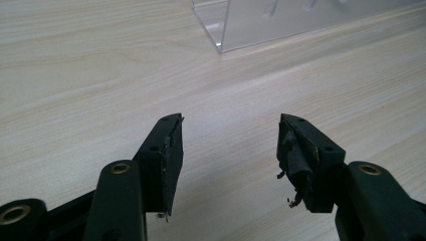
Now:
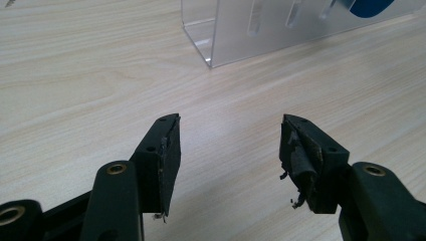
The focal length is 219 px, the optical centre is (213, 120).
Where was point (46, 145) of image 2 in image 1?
[50, 127]
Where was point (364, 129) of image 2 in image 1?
[381, 122]
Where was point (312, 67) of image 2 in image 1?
[329, 55]
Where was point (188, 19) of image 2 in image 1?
[198, 0]
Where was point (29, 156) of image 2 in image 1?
[33, 138]
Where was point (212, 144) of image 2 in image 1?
[220, 132]
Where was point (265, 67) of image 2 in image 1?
[278, 54]
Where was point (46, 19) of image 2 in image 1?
out of view
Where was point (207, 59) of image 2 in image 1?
[217, 44]
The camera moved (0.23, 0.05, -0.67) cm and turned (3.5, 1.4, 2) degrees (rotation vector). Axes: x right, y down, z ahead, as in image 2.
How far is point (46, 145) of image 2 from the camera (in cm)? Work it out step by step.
Match in image 1: (50, 127)
Lens distortion: small
Corrected for the turn = (50, 127) rotated by (-3.5, -1.4, -2) degrees = (41, 147)
Shift in x = 41 - 46 = -5 px, too small to triangulate
Depth ≈ 14.1 cm
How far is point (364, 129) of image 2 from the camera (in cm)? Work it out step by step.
Match in image 1: (381, 122)
Lens distortion: small
Corrected for the turn = (381, 122) rotated by (-3.5, -1.4, -2) degrees = (373, 130)
Shift in x = 373 - 364 = 9 px, too small to triangulate
Depth ≈ 17.3 cm
